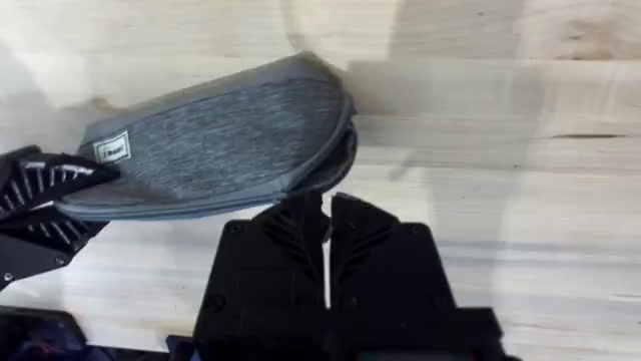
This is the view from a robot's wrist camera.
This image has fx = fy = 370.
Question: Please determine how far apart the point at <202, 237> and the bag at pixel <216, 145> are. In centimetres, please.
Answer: 17.2 centimetres

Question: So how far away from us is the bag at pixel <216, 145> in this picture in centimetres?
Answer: 24.8 centimetres

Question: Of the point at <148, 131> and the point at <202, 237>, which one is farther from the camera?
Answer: the point at <202, 237>

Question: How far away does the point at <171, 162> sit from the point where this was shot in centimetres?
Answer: 25.7 centimetres

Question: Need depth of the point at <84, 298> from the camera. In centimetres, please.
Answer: 46.7 centimetres

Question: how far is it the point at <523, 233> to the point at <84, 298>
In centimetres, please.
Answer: 51.7 centimetres

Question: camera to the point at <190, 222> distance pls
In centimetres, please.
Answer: 37.8 centimetres

